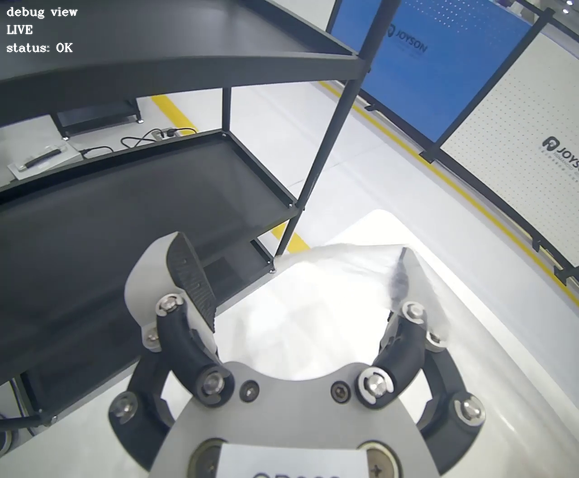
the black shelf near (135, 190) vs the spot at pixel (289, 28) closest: The spot at pixel (289, 28)
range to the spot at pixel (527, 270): 149 cm
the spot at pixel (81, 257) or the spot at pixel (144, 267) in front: The spot at pixel (144, 267)
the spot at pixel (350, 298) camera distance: 26 cm
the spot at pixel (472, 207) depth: 171 cm
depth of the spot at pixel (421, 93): 175 cm
